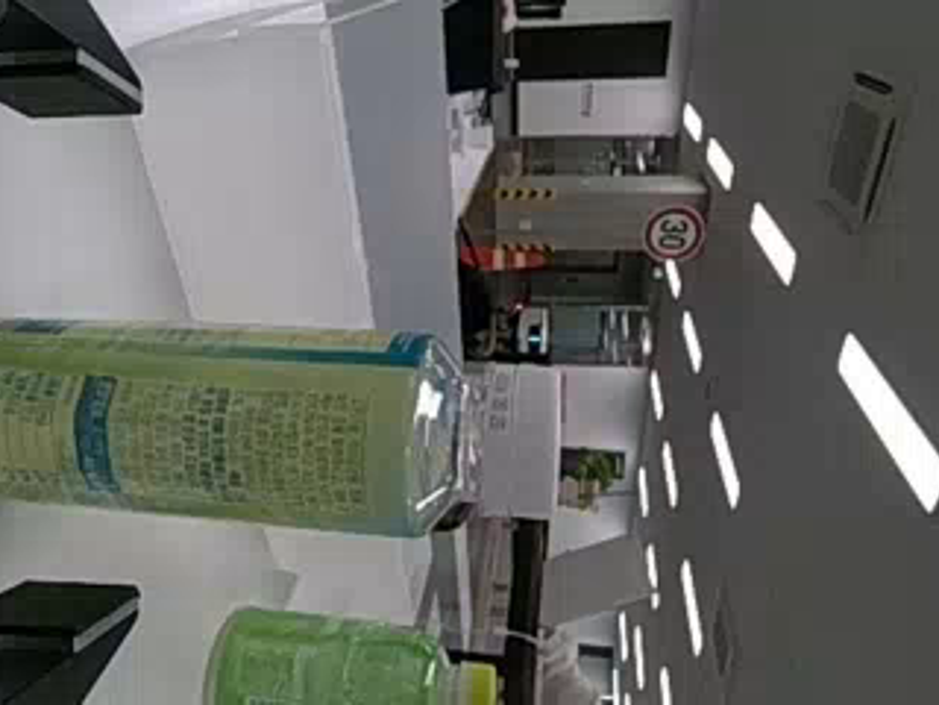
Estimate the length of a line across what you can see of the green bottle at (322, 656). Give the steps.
Physical span ≈ 12.3 cm
Edge pixels: (212, 656), (444, 656)
Span in pixels = 444 - 212 = 232 px
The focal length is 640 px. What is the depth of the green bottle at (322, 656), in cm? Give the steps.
Depth = focal length · physical span / span in pixels = 640 · 12.3 / 232 = 33.9 cm
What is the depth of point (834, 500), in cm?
396.0
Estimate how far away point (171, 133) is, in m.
0.27
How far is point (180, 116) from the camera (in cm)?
26.4
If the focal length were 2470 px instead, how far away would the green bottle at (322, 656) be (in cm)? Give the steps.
Depth = focal length · physical span / span in pixels = 2470 · 12.3 / 232 = 131.0 cm
